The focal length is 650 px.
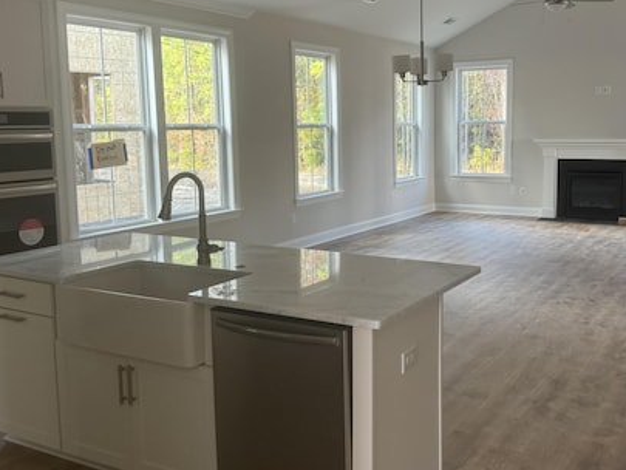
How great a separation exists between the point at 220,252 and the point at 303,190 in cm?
482

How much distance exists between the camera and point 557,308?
5037mm

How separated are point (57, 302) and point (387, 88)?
700cm

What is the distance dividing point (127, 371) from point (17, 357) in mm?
706

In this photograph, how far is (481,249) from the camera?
24.3ft

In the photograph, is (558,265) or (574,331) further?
(558,265)

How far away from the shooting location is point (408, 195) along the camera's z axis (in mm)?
9920

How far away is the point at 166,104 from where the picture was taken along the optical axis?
5.89 meters

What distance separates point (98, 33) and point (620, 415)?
182 inches

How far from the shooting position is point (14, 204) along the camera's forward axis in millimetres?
4306

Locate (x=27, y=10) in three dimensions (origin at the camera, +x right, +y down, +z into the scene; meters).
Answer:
(-1.82, -1.44, 4.32)

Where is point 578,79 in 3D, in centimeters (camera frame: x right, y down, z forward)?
(388, -227, 909)

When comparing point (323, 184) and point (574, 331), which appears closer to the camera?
point (574, 331)

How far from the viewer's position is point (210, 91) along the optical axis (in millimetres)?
6415

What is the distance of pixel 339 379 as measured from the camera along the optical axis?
205 cm

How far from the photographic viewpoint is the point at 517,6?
30.8 feet

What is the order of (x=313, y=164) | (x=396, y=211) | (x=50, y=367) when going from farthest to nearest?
(x=396, y=211) > (x=313, y=164) > (x=50, y=367)

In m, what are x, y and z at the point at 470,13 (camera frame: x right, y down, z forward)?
(2.29, -3.23, 9.16)

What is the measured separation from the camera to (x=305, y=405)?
215 cm

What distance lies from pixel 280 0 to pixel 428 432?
4.86m

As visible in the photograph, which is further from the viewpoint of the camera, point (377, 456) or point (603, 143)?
point (603, 143)

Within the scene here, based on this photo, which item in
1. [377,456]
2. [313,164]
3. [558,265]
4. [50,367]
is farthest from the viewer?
[313,164]

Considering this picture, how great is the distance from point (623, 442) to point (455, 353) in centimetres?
135
